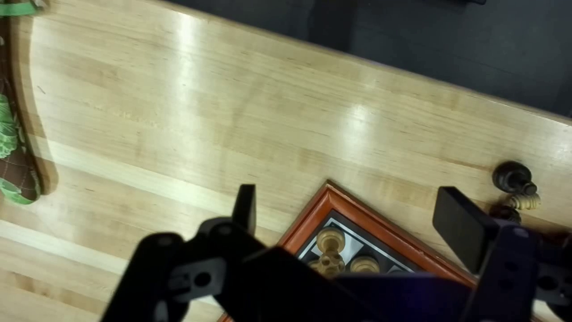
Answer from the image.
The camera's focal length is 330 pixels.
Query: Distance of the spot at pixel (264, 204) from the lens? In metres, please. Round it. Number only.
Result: 0.37
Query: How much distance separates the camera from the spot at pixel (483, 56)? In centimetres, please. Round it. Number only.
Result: 121
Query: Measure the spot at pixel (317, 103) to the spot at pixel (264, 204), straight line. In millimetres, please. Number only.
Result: 129
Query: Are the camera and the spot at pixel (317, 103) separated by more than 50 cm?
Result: No.
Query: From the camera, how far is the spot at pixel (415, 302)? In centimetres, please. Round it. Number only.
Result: 8
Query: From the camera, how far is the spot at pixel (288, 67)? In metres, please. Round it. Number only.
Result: 0.32
